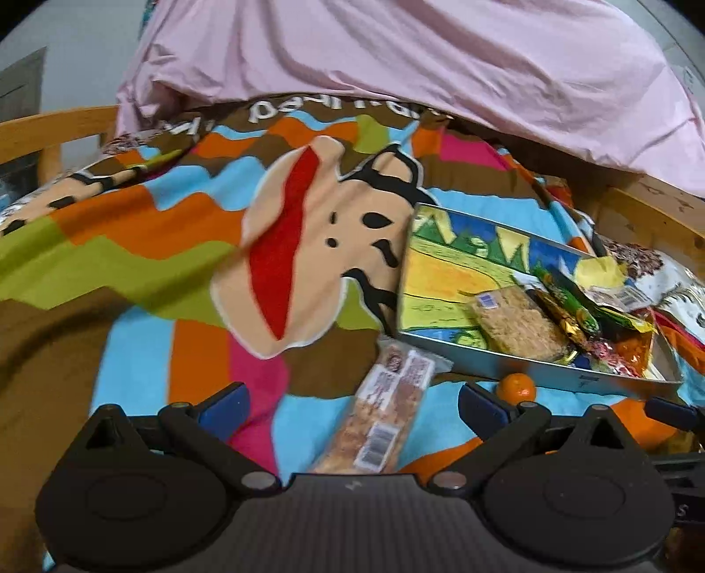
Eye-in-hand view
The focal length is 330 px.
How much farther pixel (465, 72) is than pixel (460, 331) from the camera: 0.201 meters.
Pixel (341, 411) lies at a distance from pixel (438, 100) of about 0.587 meters.
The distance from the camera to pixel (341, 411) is 0.201 meters.
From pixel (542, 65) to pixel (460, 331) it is 0.599 meters.
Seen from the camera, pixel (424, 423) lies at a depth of 0.210 meters.
